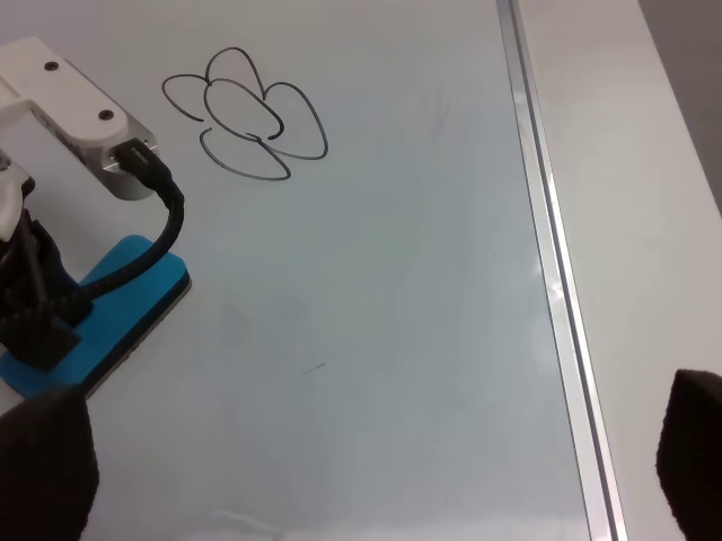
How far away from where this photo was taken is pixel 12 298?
0.31 m

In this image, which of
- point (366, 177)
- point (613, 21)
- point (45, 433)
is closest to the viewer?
point (45, 433)

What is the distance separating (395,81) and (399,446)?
0.32m

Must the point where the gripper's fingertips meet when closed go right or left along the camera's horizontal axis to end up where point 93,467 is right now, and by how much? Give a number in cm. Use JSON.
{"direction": "left", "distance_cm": 4.9}

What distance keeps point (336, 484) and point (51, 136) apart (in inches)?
13.59

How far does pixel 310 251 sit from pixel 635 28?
0.39m

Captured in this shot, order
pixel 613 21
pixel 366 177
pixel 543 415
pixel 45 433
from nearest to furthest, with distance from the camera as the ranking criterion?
1. pixel 45 433
2. pixel 543 415
3. pixel 366 177
4. pixel 613 21

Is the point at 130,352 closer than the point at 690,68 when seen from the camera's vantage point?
Yes

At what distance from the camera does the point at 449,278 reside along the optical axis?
1.492 ft

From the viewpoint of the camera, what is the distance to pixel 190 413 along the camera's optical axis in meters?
0.39

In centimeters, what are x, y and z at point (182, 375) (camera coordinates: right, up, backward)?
(-10.6, -6.1, -40.5)

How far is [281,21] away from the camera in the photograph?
628 mm

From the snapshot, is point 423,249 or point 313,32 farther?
point 313,32

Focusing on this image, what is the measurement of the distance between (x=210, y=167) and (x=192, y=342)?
0.15 metres

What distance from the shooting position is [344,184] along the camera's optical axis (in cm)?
50.5

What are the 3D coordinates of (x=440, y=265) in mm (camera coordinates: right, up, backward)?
(52, 4, -461)

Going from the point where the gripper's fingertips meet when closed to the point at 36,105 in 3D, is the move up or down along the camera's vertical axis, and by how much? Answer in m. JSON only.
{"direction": "up", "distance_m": 0.101}

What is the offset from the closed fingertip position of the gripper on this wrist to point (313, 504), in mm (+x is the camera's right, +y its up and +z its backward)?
(-29, -93, -244)

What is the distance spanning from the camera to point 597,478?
376 mm

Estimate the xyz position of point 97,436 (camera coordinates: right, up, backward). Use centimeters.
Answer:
(-14.6, -9.1, -38.1)

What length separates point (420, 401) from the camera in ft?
1.32

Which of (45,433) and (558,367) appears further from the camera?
(558,367)

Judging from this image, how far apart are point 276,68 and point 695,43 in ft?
1.45

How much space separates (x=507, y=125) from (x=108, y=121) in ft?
1.11

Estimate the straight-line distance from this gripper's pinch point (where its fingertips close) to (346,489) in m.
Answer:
0.26

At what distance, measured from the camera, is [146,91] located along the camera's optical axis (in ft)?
1.85

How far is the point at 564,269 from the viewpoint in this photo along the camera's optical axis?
46.1cm
